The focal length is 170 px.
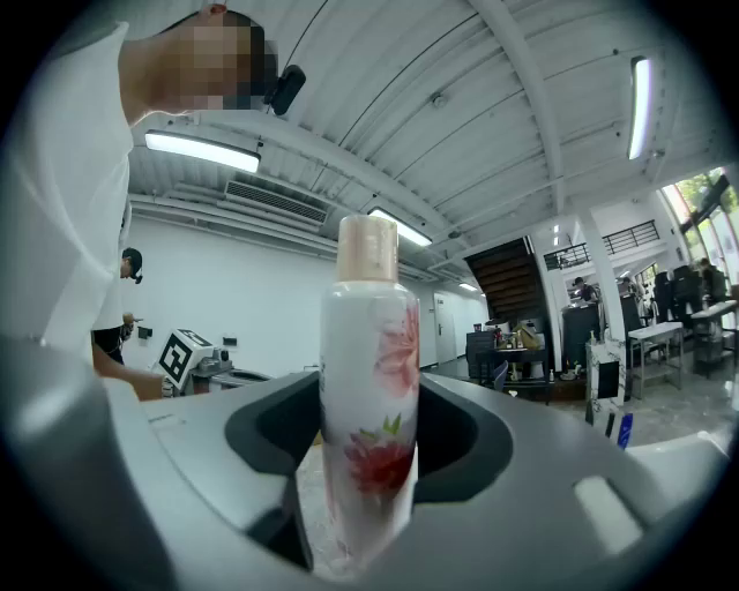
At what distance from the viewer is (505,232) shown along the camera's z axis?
273.6 cm

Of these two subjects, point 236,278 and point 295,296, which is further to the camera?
point 295,296

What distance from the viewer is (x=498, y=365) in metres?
2.44

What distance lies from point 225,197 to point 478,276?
16.120 ft

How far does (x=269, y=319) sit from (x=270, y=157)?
2.00 meters

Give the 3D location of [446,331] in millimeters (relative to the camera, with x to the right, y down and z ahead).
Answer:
(2210, 1238, 4811)

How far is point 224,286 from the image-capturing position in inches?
75.82

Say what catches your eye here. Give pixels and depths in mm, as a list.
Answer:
- bottle (371, 404): 78 mm

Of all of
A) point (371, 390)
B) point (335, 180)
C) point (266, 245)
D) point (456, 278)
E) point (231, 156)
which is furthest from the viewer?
point (456, 278)

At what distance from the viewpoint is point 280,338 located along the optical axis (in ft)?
7.38

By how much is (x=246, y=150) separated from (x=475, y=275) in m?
4.54

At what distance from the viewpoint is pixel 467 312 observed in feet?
19.71

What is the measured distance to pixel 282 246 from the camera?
246.3cm

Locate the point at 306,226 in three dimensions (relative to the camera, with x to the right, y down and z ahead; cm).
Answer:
(-88.8, -86.9, 223.9)

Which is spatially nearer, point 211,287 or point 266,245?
point 211,287

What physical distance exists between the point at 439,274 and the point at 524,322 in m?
2.19

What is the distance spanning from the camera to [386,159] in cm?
156.5

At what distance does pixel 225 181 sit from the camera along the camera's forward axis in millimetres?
1548
